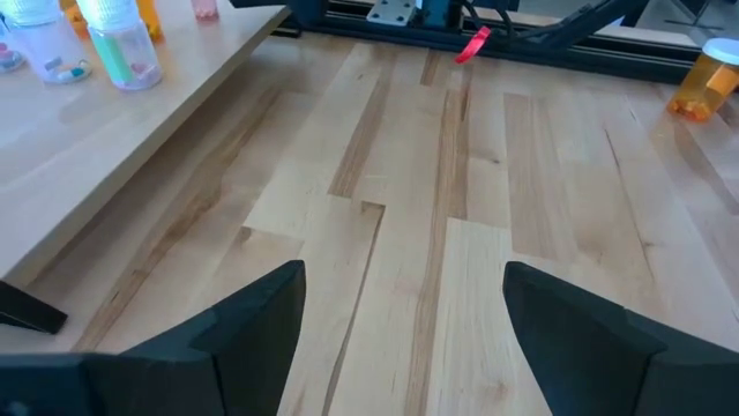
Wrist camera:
Does the gap between the lens and the orange bottle at [704, 81] exceed 0.24 meters? Yes or no? Answer "missing" if you can't see it.
Yes.
depth of the surface at [619, 66]
Answer in m. Roughly is fine.
It's roughly 0.42 meters from the lens.
Please tell me the depth of the surface at [40, 287] as seen from the camera. Answer in m. Roughly is fine.
Around 0.20 meters.
What's the depth of the red scrap in this frame, in m? Roughly is fine. Answer "missing" if you can't see it.
Its depth is about 0.42 meters.
